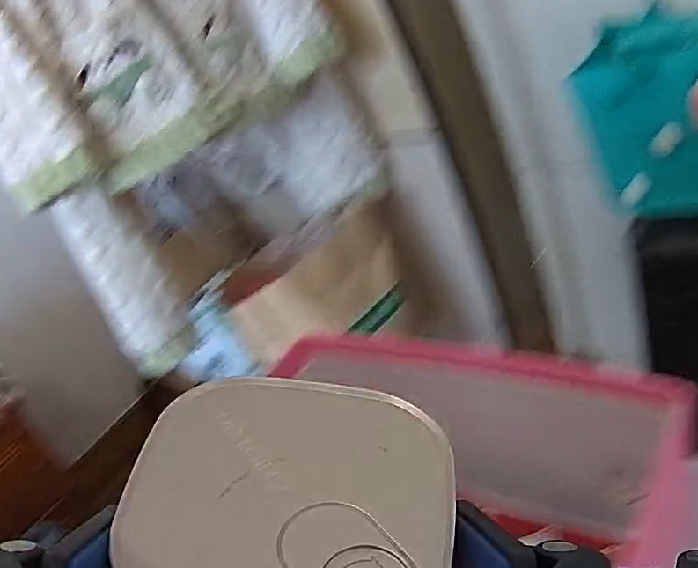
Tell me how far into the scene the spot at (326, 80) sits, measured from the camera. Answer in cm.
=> 114.0 centimeters
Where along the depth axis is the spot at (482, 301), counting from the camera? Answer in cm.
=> 135.0 centimeters
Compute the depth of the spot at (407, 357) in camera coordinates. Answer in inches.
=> 12.1 inches
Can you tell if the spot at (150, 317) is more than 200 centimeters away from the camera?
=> Nope
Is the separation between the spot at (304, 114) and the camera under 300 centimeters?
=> Yep
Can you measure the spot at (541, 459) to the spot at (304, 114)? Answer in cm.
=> 96.4 centimeters
